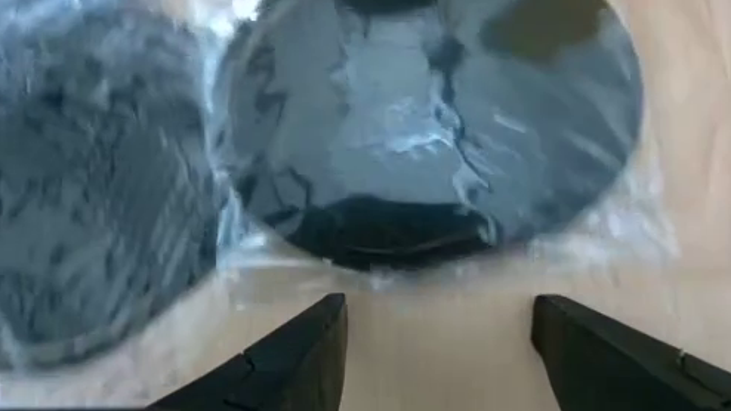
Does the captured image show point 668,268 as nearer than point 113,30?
Yes

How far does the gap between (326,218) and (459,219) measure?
0.03 meters

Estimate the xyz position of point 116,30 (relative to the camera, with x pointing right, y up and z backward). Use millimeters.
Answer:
(-61, 43, -123)

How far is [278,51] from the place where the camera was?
0.393ft

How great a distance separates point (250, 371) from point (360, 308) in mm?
41

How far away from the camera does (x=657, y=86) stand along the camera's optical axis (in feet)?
0.36

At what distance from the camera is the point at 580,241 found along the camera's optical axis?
103 mm

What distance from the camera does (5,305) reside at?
11.3 cm

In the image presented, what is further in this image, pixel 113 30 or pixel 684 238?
pixel 113 30

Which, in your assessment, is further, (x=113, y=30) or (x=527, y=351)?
(x=113, y=30)

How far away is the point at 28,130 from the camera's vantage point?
121mm

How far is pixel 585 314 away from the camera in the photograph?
0.289ft

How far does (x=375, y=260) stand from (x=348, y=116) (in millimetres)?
35

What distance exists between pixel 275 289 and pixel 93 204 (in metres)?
0.05

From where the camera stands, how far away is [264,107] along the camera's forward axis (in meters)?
0.12

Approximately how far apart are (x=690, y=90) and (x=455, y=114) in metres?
0.06

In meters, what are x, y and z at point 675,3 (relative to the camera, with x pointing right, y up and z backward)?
(0.076, 0.050, -0.115)

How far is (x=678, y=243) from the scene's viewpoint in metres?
0.10

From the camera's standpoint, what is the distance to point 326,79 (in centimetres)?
11.7

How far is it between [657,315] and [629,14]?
73mm

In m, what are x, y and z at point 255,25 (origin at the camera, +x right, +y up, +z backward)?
(-0.027, 0.044, -0.121)
